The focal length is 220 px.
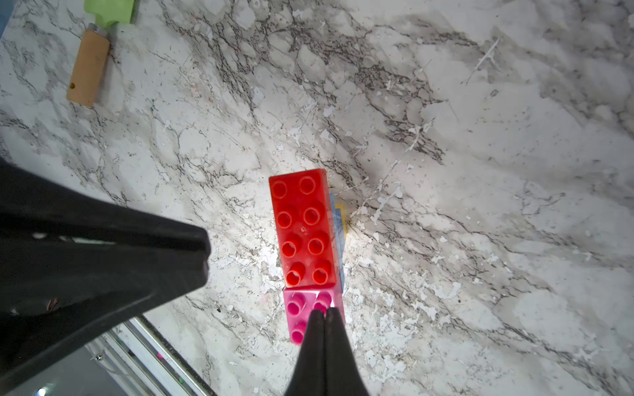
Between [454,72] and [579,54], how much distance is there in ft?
0.34

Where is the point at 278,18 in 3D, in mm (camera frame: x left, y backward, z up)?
(43, -238, 178)

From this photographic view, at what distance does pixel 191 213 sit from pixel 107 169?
0.13m

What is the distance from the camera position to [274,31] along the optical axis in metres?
0.24

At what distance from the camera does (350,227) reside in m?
0.24

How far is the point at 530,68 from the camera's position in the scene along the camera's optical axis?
203mm

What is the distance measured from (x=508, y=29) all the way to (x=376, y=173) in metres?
0.17

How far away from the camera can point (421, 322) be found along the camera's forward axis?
234 millimetres

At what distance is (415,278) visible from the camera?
0.23m

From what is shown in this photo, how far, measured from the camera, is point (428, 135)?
8.68 inches

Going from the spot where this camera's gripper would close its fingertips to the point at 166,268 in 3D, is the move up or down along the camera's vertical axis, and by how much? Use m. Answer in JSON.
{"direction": "up", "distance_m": 0.030}

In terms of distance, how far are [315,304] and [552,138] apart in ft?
0.84

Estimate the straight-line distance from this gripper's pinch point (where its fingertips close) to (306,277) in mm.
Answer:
26

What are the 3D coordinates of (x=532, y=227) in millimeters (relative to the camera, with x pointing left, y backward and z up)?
(-203, -210, -27)

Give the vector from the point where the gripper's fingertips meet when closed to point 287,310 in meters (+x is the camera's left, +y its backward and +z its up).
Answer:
(0.017, -0.021, -0.005)

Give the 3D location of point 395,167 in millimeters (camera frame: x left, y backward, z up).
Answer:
(-79, -228, 28)

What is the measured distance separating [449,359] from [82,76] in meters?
0.50

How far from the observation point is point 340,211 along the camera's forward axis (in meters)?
0.24

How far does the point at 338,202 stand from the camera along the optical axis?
0.24 m

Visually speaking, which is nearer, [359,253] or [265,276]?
[359,253]

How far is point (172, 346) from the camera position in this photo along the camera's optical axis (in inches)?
11.59

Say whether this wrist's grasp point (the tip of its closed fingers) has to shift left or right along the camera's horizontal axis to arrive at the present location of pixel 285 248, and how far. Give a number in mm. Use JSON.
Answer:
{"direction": "left", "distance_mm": 18}

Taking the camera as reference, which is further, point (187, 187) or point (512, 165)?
point (187, 187)

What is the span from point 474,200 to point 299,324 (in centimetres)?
20.0

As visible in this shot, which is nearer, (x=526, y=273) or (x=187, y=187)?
(x=526, y=273)
